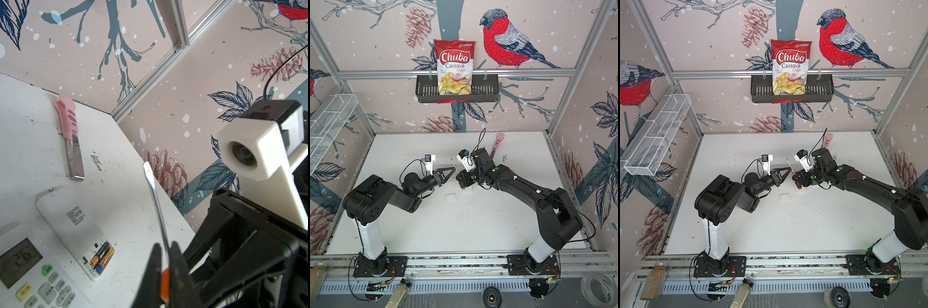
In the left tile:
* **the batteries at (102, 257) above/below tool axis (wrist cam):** down: 15 cm
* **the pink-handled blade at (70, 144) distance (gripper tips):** 34 cm
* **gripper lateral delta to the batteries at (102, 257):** left: 9 cm
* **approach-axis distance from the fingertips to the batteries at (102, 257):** 10 cm
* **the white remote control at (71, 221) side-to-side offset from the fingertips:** left: 13 cm
